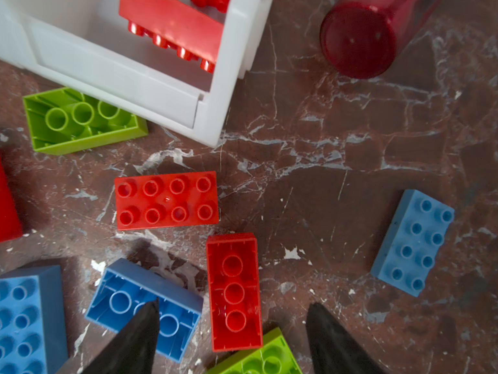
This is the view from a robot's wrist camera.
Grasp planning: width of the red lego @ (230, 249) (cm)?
Approx. 3.2 cm
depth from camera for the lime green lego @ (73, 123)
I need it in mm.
Approx. 137 mm
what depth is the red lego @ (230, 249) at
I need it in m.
Approx. 0.139 m
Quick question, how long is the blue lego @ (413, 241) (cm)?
Approx. 6.2 cm
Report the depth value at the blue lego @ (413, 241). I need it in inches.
Approx. 6.0 in
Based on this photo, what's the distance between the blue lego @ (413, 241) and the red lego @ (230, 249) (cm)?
Approx. 12.9 cm
